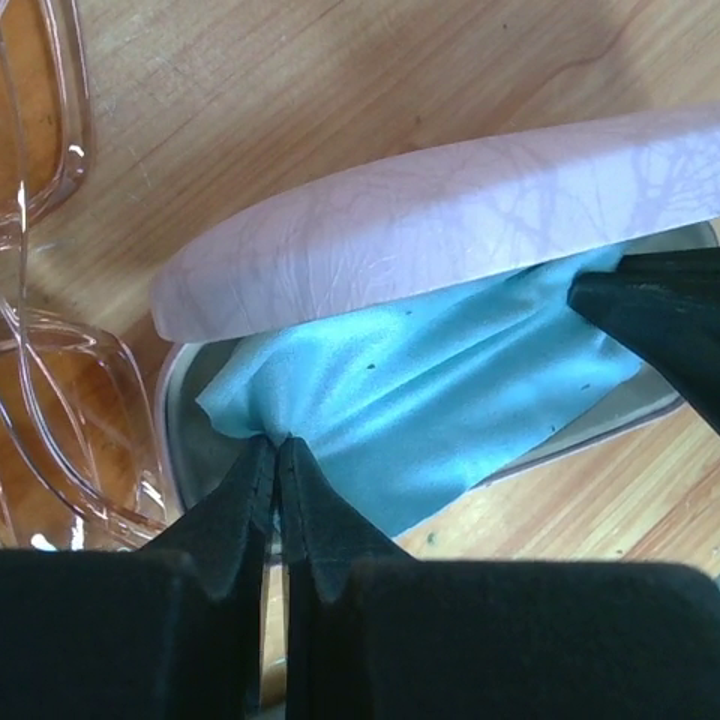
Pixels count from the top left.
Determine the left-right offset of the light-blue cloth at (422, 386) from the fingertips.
Right by 3.6 cm.
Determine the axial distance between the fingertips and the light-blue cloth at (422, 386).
1.9 cm.
